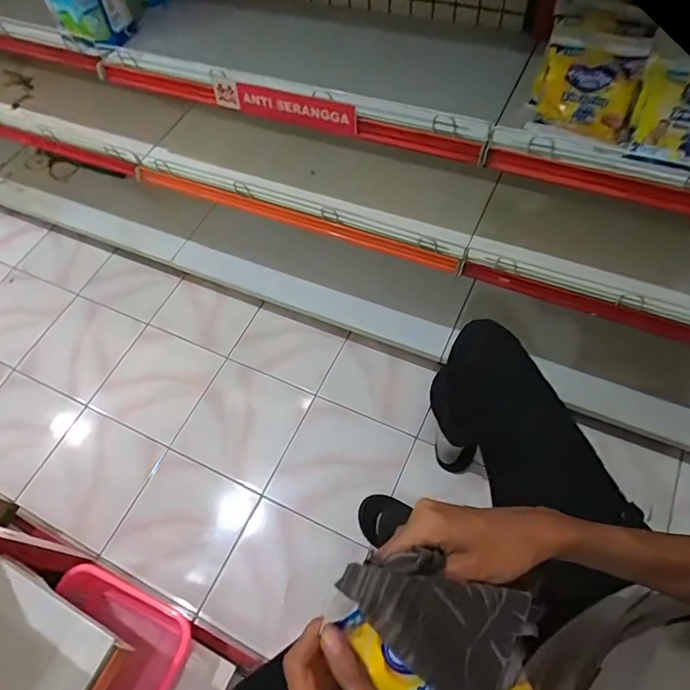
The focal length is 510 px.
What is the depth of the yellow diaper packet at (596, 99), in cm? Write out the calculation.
Opposite edges: (537, 77), (635, 102)
Real size ≈ 15.3 cm
Apparent size = √((635 - 537)² + (102 - 77)²) = 101 px
Distance from the camera = focal length × real size / apparent size = 510 × 15.3 / 101 = 77.3 cm
